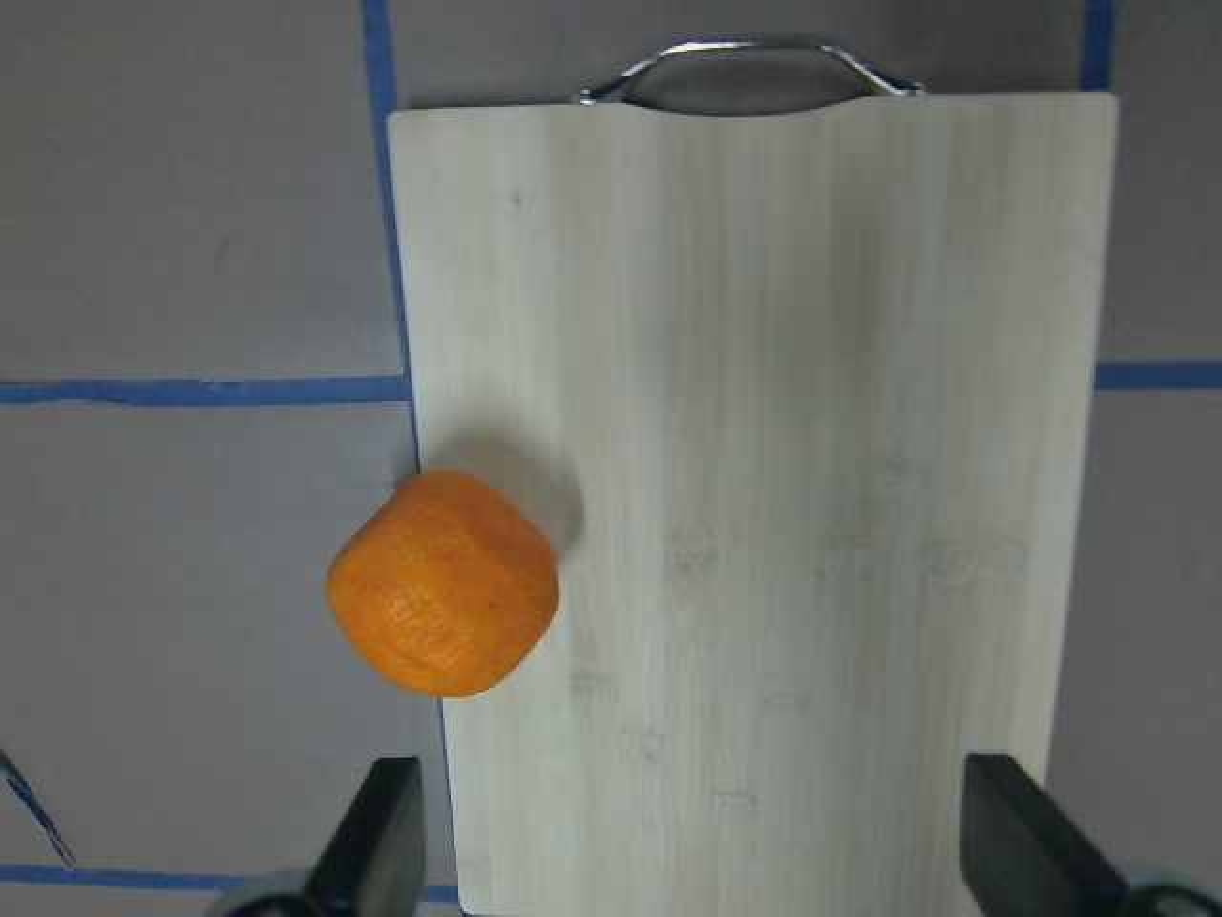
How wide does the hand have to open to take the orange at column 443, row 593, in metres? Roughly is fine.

Roughly 0.07 metres

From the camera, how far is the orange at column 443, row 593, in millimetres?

Roughly 277 millimetres

